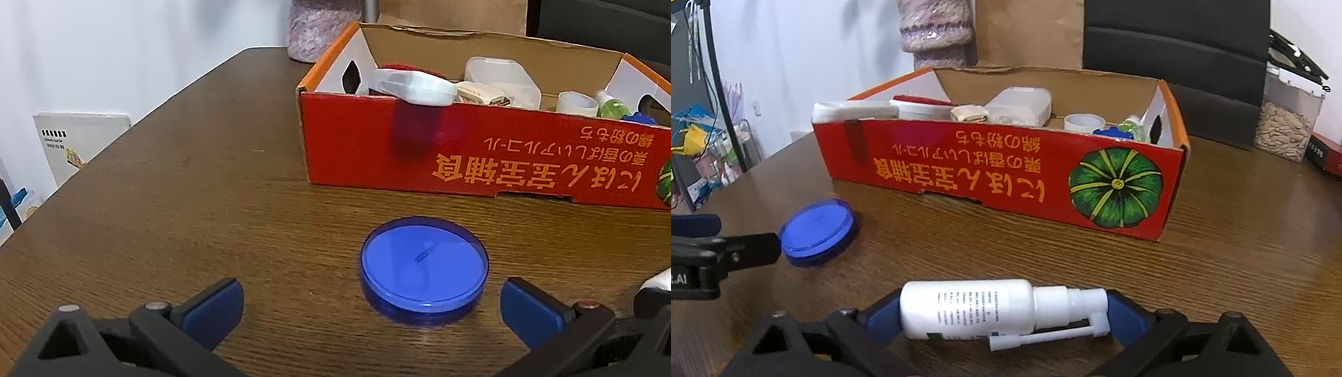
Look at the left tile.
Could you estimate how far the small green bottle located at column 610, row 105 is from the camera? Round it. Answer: About 15 in
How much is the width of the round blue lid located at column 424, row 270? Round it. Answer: About 3 in
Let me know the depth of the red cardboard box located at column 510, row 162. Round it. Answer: About 10 in
